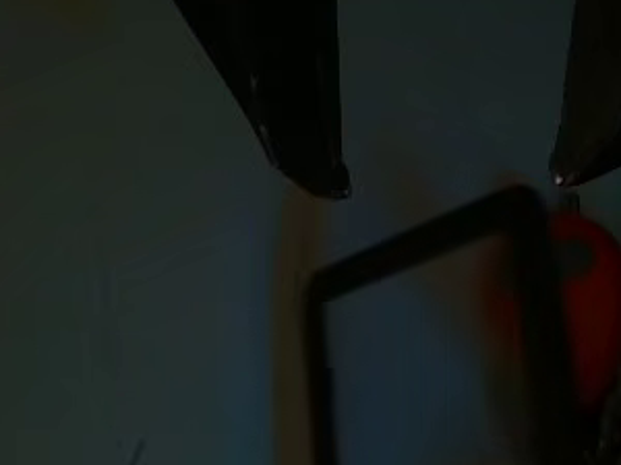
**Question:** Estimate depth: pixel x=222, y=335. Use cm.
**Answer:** 19.4

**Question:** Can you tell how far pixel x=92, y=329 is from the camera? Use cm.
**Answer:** 18.3

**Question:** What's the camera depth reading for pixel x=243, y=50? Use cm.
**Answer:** 8.0

